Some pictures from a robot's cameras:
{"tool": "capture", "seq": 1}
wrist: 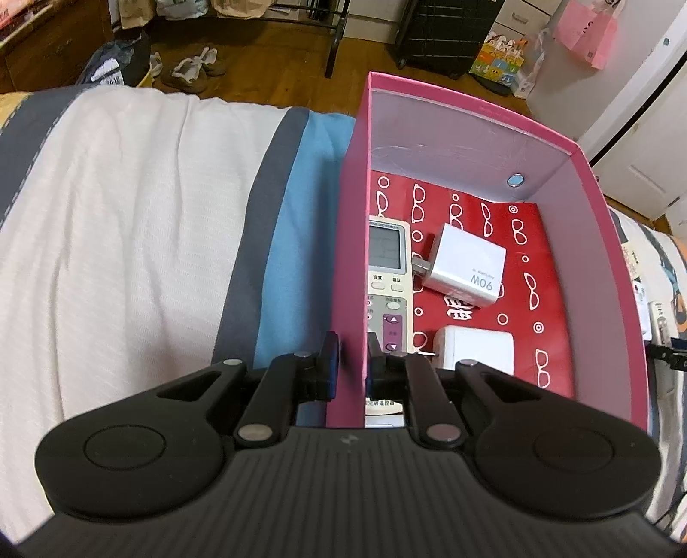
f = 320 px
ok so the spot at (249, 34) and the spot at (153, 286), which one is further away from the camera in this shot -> The spot at (249, 34)
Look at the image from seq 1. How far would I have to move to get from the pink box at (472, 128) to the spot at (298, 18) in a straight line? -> 56.8 inches
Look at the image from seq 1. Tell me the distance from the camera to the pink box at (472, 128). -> 9.3 inches
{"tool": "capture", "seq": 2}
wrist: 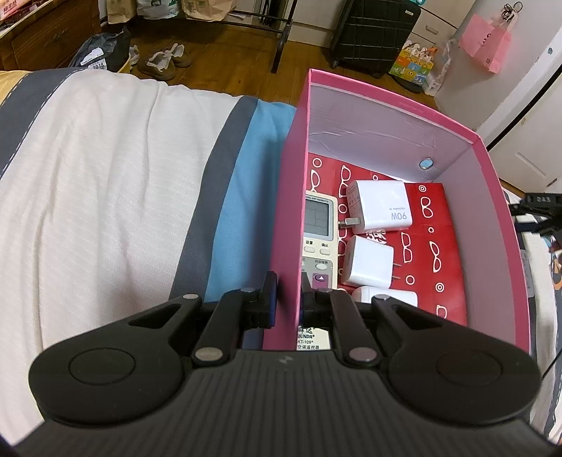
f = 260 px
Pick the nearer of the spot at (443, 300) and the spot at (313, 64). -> The spot at (443, 300)
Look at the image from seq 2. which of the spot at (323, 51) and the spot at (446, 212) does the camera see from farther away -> The spot at (323, 51)
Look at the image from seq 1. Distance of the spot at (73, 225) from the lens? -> 8.2 inches
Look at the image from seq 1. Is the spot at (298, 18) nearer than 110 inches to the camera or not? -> Yes
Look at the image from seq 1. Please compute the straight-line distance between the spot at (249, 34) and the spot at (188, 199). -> 52.1 inches
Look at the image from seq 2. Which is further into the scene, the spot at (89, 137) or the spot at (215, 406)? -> The spot at (89, 137)
